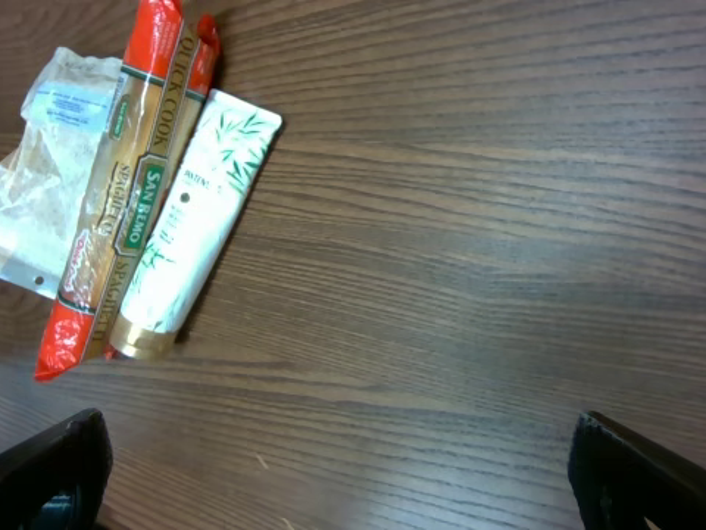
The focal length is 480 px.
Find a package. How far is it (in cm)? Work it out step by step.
Location: (15, 237)
Opposite edges: (1, 277), (77, 56)
Span in the image = √((77 - 1)² + (277 - 56)²) = 234 px
Physical span ≈ 21.2 cm
Depth = focal length · physical span / span in the image = 480 · 21.2 / 234 = 43.5 cm
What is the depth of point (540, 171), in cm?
28.2
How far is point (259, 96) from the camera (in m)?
0.365
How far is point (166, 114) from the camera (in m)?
0.345
